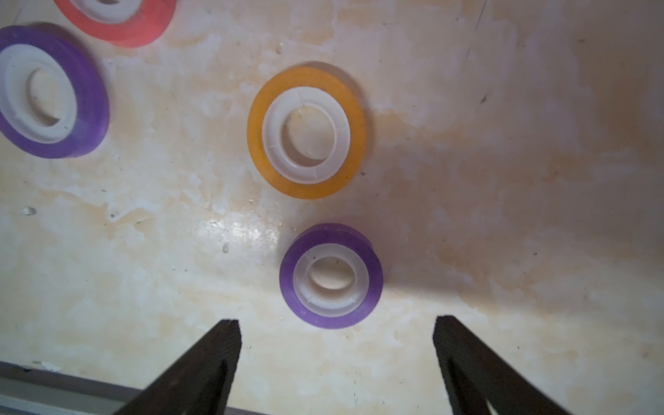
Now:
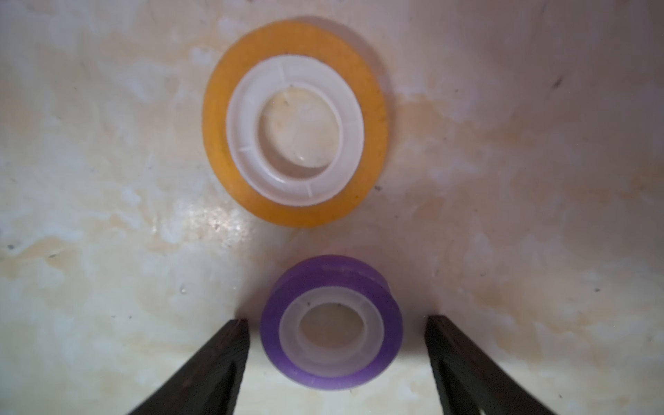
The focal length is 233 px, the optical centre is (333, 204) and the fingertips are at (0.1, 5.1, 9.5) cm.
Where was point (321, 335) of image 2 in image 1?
[324, 284]
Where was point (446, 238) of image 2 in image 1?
[414, 211]
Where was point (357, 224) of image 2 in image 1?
[348, 200]
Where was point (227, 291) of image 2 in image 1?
[256, 250]
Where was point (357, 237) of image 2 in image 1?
[349, 210]
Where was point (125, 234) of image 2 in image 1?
[188, 206]
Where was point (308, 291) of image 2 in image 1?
[313, 247]
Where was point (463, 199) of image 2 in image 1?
[424, 181]
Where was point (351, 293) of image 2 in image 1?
[345, 249]
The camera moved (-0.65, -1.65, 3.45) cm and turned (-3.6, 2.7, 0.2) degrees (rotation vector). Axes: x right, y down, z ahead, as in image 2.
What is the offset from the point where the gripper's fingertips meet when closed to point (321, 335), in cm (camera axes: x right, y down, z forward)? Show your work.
In image 1: (324, 284)
Lens distortion: small
Without the rotation = (324, 284) rotated by (3.6, -2.7, -0.2) degrees = (314, 268)
Shift in y = 268 − 335 = -67 px
Pixels from centre = 268 − 204 = 64 px
Depth = (focal length × move down − pixels from centre × move ahead) / shift = (233 × (-1.65) − 64 × 3.45) / (-67) = (-384.45 − 220.8) / (-67) = -605.25 / (-67) = 9.0 cm
Right of the camera ≈ -0.5 cm
Down from the camera ≈ 4.7 cm
Offset = (right, down, depth) − fingertips = (-0.5, 4.7, 9.0) − (0.1, 5.1, 9.5) = (-0.6, -0.4, -0.5) cm
Between the fingers? yes
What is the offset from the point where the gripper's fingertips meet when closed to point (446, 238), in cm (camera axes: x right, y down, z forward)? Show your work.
In image 1: (414, 211)
Lens distortion: small
Without the rotation = (414, 211) rotated by (3.6, -2.7, -0.2) degrees = (402, 196)
Shift in x = 402 − 446 = -44 px
Pixels from centre = 402 − 333 = 69 px
Depth = (focal length × move right − pixels from centre × move ahead) / shift = (233 × (-0.65) − 69 × 3.45) / (-44) = (-151.45 − 238.05) / (-44) = -389.5 / (-44) = 8.9 cm
Right of the camera = (x − centre x) × depth / focal length = (446 − 333) × 8.9 / 233 = 4.3 cm
Down from the camera = (y − centre y) × depth / focal length = (238 − 204) × 8.9 / 233 = 1.3 cm
Offset = (right, down, depth) − fingertips = (4.3, 1.3, 8.9) − (0.1, 5.1, 9.5) = (4.2, -3.8, -0.6) cm
Between the fingers? no
